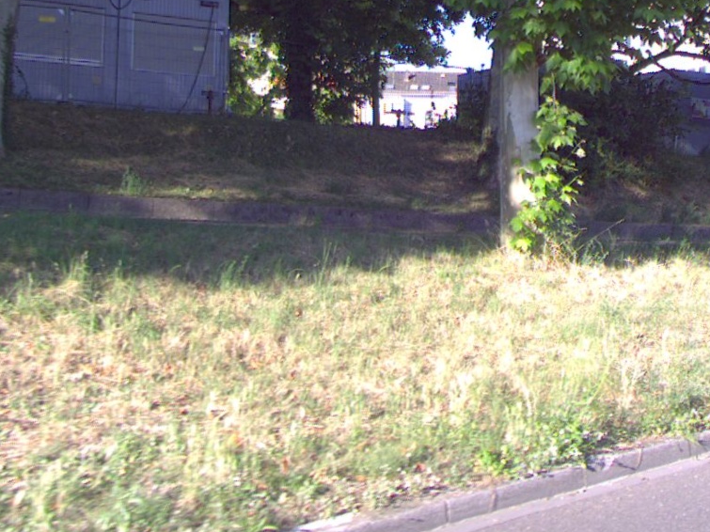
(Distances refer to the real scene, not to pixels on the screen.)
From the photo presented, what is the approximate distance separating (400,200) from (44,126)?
21.9 feet

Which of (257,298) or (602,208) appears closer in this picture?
(257,298)

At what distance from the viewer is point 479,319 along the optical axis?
830 centimetres

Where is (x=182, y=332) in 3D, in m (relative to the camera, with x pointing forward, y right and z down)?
(7.40, -1.34, 0.49)

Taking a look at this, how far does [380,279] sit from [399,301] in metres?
0.85

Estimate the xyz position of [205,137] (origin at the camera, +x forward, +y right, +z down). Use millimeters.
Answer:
(18568, -2985, -2471)

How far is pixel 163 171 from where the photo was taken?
1689 cm

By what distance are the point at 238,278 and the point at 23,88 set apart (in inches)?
341

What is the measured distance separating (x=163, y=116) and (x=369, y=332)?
12.3 meters

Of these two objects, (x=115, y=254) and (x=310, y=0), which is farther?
(x=310, y=0)

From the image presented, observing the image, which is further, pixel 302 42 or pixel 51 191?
pixel 302 42

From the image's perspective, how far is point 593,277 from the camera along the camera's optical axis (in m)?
10.4

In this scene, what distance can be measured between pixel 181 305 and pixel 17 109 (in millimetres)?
10987

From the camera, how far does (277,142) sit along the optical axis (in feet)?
63.4

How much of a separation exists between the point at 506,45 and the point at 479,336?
164 inches

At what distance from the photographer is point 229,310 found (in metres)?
7.98

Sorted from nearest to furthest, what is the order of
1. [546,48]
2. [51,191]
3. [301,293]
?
[301,293] < [546,48] < [51,191]

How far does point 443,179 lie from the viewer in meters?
20.0

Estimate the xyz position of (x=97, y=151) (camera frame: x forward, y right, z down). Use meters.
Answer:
(16.83, -4.64, -1.99)

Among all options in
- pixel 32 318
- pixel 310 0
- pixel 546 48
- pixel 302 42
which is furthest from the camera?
pixel 310 0

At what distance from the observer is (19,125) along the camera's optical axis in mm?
16977

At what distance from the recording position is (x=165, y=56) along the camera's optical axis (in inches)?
804

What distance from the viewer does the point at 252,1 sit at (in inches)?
951
